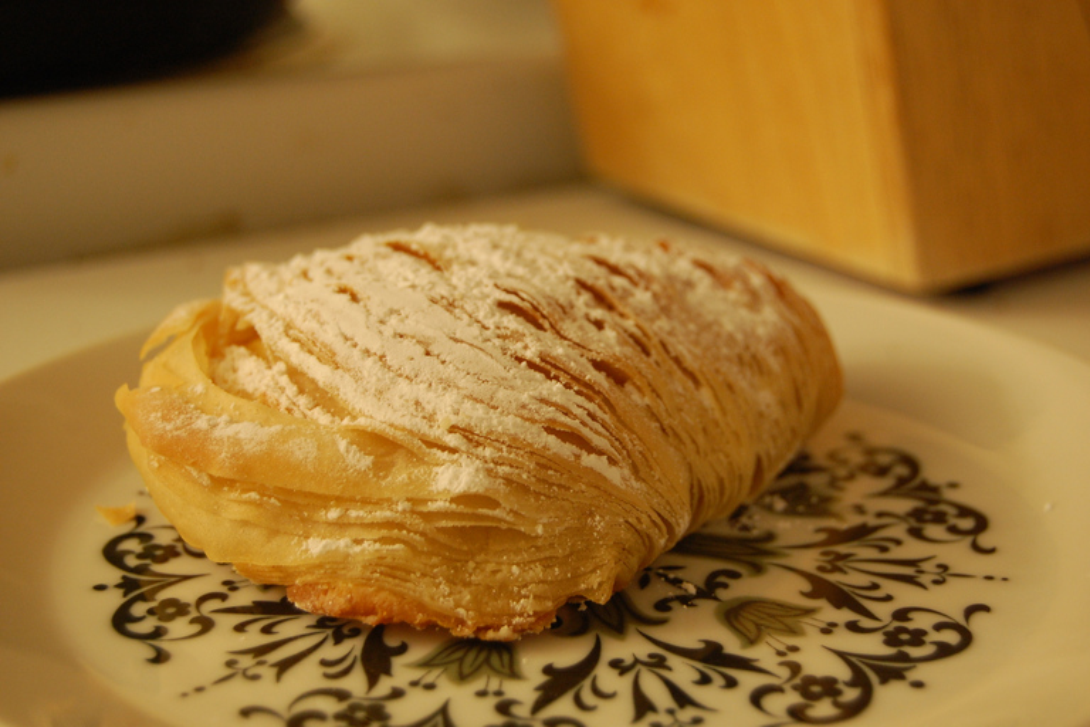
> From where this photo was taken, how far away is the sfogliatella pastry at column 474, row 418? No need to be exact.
22 cm
